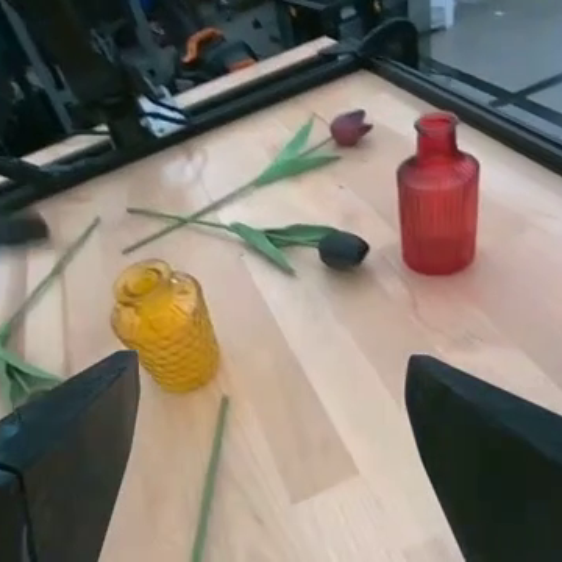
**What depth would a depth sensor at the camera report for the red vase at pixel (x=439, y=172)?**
About 36.7 centimetres.

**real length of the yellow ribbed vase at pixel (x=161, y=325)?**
About 10.7 centimetres.

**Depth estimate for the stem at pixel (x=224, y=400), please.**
About 39.2 centimetres.

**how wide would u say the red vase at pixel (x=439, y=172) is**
About 5.5 centimetres.

